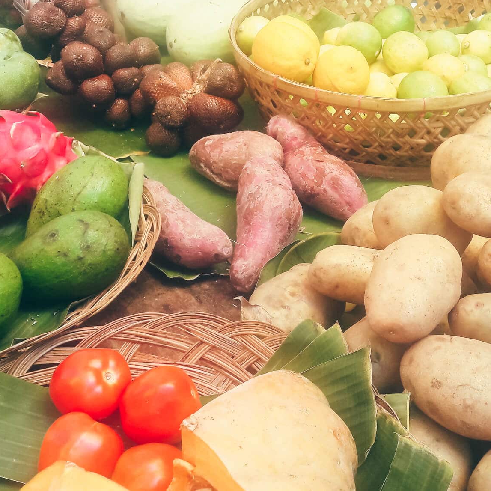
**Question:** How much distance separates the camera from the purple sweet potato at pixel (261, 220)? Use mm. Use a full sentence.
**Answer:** By my estimate, the purple sweet potato at pixel (261, 220) is 747 mm from the camera.

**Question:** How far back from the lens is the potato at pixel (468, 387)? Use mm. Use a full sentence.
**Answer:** The camera is separated from the potato at pixel (468, 387) by 524 mm.

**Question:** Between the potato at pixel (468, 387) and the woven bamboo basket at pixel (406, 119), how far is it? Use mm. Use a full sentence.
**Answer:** A string stretched from the woven bamboo basket at pixel (406, 119) to the potato at pixel (468, 387) would measure 337 mm.

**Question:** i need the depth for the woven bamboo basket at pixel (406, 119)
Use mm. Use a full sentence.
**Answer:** The woven bamboo basket at pixel (406, 119) lies at roughly 786 mm from the camera.

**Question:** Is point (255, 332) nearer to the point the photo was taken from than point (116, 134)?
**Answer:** yes

